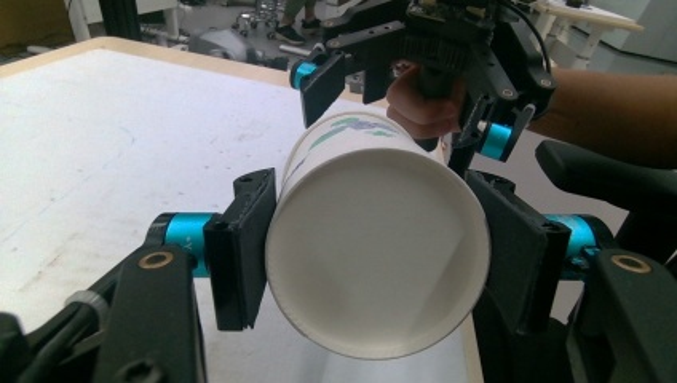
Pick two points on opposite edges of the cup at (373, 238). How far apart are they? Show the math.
True size ≈ 5.1 cm
Edge pixels: (275, 213), (488, 268)
Size in the image = √((488 - 275)² + (268 - 213)²) = 220 px
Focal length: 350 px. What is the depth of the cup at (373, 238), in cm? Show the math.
Distance from the camera = focal length × true size / size in the image = 350 × 5.1 / 220 = 8.1 cm
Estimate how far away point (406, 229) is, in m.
0.079
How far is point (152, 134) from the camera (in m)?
0.346
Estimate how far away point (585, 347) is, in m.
0.065
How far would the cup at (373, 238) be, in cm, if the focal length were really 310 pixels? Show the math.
Distance from the camera = focal length × true size / size in the image = 310 × 5.1 / 220 = 7.2 cm
